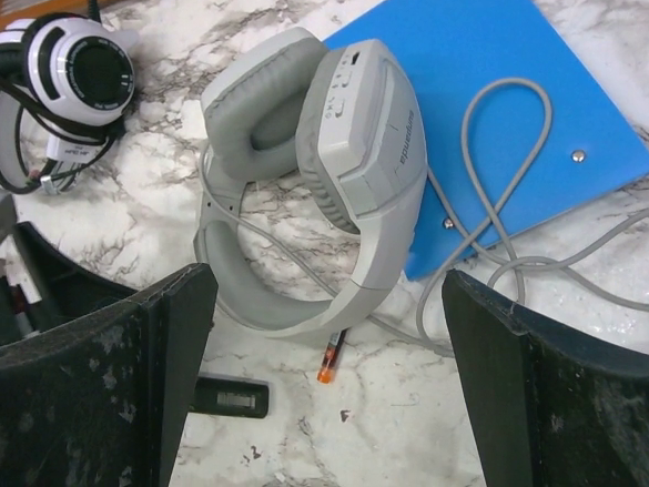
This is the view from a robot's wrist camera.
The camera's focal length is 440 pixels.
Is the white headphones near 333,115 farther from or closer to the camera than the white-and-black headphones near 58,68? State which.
Closer.
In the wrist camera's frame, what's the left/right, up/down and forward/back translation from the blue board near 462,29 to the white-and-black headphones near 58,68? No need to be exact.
0.34 meters left, 0.01 meters down and 0.05 meters forward.
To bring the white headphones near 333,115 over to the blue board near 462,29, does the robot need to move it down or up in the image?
Up.
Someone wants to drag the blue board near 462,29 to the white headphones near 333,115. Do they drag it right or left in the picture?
Left.
